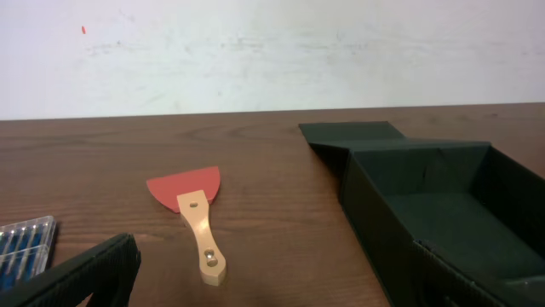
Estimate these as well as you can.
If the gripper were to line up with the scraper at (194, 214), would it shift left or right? Left
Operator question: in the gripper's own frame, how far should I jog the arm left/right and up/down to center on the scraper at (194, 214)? Left 9.3 centimeters / down 13.2 centimeters
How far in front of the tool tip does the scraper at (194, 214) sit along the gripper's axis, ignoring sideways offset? 18.7 centimeters
